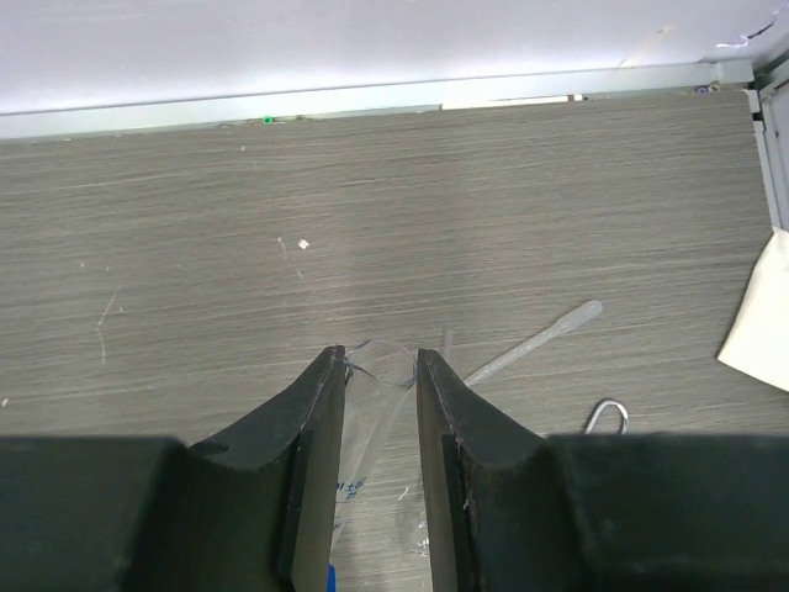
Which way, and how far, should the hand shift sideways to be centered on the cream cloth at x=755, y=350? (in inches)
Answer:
11.7 to the right
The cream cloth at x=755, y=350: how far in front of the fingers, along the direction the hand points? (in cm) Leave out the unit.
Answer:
13.4
